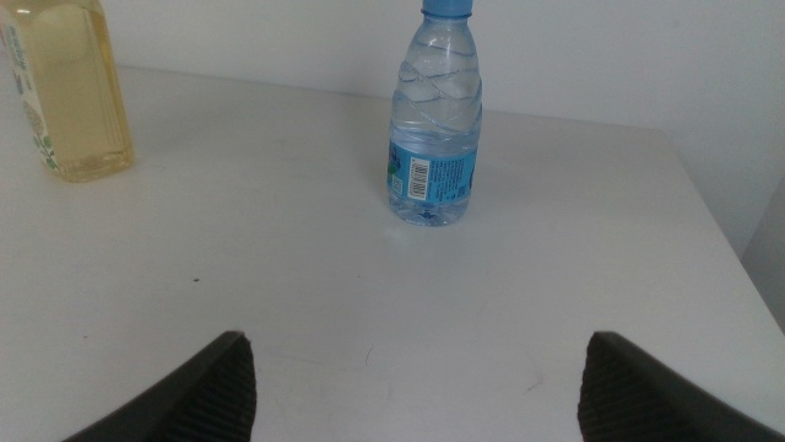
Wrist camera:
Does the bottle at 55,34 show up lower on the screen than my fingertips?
No

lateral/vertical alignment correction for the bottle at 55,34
Left 9.4 inches and up 2.3 inches

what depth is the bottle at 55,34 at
15.0 inches

